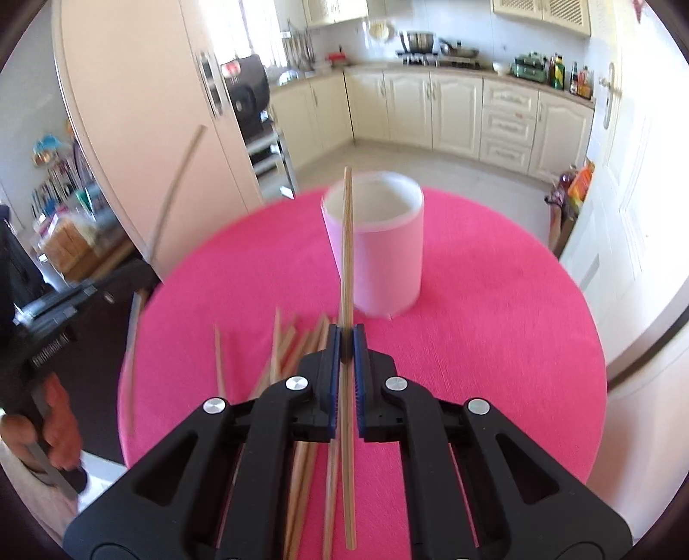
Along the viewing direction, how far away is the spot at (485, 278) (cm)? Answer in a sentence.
The camera is separated from the spot at (485, 278) by 25.4 cm.
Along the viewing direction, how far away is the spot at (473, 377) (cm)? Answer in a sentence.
The camera is separated from the spot at (473, 377) by 18.7 cm.
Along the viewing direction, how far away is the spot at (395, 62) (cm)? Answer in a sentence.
The camera is separated from the spot at (395, 62) by 180.7 cm.
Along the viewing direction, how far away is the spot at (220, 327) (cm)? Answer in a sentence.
The camera is separated from the spot at (220, 327) by 26.5 cm.
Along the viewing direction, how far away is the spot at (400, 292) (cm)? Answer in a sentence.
The camera is separated from the spot at (400, 292) by 22.1 cm.
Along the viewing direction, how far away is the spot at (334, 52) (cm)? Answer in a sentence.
The camera is separated from the spot at (334, 52) by 212.9 cm.
